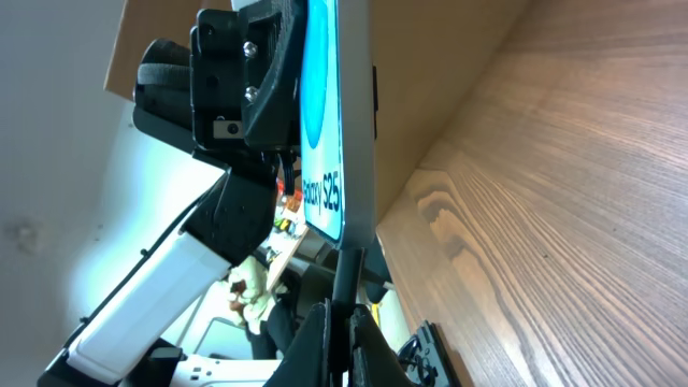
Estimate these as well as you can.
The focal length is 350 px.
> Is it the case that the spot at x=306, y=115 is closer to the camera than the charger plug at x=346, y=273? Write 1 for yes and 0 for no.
0
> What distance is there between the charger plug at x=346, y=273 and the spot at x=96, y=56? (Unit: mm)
Straight line: 2393 mm.
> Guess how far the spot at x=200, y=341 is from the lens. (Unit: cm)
Roughly 275.8 cm from the viewpoint.
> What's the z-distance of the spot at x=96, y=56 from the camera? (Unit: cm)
Roughly 190.8 cm from the viewpoint.
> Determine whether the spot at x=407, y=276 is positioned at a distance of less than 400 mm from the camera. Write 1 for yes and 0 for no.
0
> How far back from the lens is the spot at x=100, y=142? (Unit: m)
Somewhere near 2.082 m.
